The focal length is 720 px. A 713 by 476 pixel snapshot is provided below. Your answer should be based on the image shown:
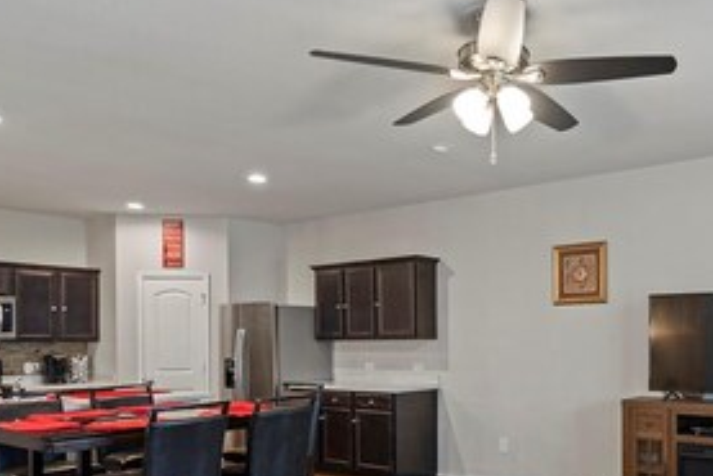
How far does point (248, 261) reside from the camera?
8.02 metres

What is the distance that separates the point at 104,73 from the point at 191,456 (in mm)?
1914

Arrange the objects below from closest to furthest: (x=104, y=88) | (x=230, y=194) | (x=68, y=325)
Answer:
1. (x=104, y=88)
2. (x=230, y=194)
3. (x=68, y=325)

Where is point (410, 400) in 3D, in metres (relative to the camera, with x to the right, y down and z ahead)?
(0.50, 1.46, 6.37)

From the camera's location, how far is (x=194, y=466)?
378cm

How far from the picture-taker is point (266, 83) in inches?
156

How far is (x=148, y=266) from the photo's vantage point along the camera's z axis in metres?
7.98

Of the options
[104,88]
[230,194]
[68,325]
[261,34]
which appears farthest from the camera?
[68,325]

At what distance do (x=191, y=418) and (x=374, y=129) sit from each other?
2.05 m

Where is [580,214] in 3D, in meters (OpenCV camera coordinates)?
(1.81, -0.18, 5.68)

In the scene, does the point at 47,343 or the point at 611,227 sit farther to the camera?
the point at 47,343

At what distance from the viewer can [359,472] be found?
6504mm

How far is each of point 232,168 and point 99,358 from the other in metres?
3.46

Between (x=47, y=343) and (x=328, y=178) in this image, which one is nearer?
(x=328, y=178)

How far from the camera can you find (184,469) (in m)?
3.73

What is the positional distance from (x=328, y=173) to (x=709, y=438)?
11.3ft

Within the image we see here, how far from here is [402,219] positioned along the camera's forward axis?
23.3 feet

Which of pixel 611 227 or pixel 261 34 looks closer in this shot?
pixel 261 34

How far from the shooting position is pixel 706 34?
304cm

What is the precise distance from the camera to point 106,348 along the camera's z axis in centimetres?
813

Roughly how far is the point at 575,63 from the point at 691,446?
9.60 feet

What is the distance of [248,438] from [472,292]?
299cm

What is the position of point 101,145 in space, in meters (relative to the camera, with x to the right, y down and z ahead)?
(-1.60, -0.56, 5.32)
